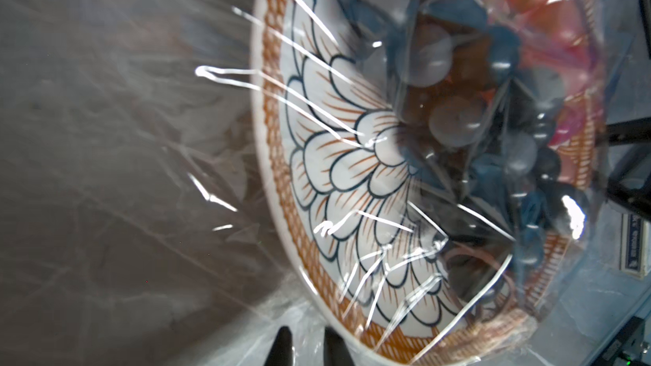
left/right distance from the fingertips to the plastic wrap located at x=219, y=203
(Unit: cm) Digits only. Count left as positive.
3.4

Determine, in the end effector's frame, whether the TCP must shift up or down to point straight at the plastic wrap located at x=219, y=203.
up

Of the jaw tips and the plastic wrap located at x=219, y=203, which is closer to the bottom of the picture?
the jaw tips

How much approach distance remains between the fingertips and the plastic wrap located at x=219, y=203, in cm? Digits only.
2.4

